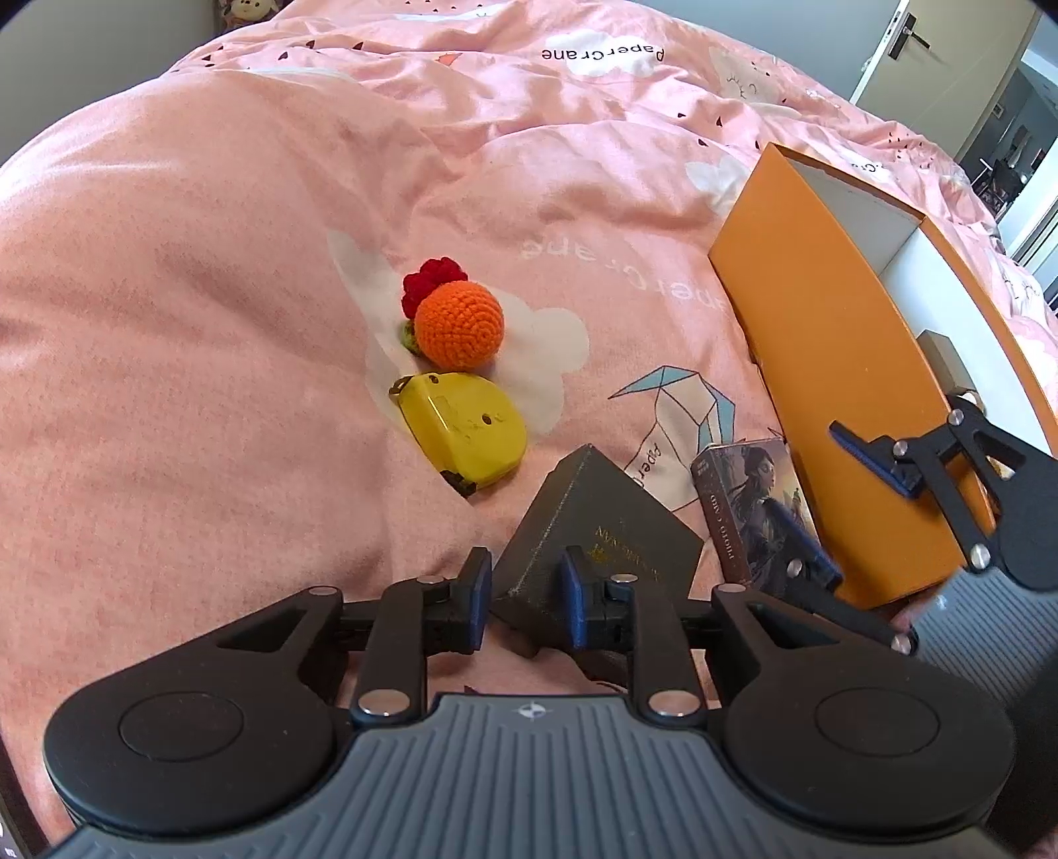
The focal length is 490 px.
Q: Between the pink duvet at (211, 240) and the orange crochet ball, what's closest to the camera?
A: pink duvet
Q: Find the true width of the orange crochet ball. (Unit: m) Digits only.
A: 0.042
